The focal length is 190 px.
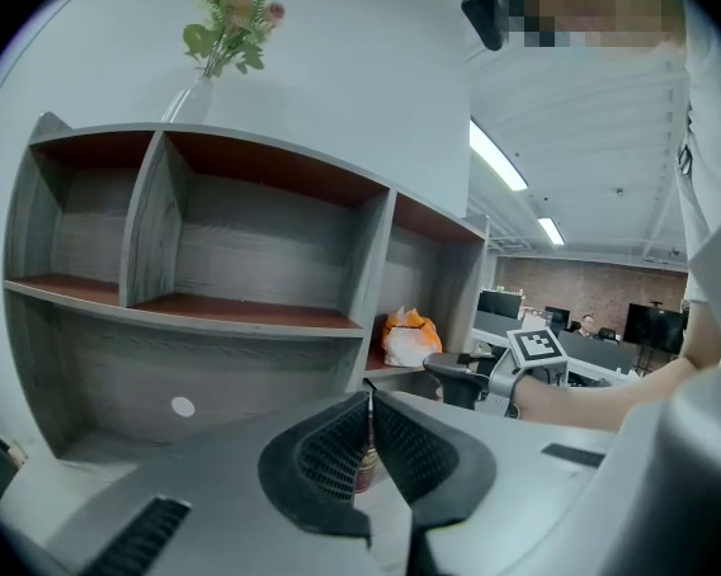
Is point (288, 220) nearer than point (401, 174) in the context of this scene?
Yes

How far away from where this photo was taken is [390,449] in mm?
82

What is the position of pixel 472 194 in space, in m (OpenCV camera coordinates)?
(1.874, -1.601, 2.758)

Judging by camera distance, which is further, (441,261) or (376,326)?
(441,261)

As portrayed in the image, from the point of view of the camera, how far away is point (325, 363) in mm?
383

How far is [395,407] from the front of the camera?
0.083 meters

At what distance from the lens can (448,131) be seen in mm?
468

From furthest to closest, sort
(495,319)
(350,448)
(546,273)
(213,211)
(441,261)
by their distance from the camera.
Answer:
(546,273), (495,319), (441,261), (213,211), (350,448)

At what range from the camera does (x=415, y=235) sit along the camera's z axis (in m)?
0.444

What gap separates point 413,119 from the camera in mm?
409

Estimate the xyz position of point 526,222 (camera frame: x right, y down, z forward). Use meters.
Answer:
(3.232, -1.326, 2.914)

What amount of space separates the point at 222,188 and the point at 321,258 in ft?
0.705

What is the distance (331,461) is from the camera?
6.7cm

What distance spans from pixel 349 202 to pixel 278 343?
29.3 cm

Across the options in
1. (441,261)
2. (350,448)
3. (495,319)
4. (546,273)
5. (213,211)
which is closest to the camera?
(350,448)

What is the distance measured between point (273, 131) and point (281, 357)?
42.7 centimetres

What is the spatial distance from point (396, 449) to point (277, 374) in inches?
13.21

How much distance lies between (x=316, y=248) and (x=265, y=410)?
0.348 metres

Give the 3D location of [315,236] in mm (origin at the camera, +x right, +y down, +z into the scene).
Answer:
(-84, -95, 347)

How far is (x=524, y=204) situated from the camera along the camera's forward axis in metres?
2.297

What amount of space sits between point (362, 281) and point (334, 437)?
23.7 cm

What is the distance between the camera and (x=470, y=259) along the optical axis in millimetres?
400

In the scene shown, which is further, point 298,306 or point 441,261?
point 441,261
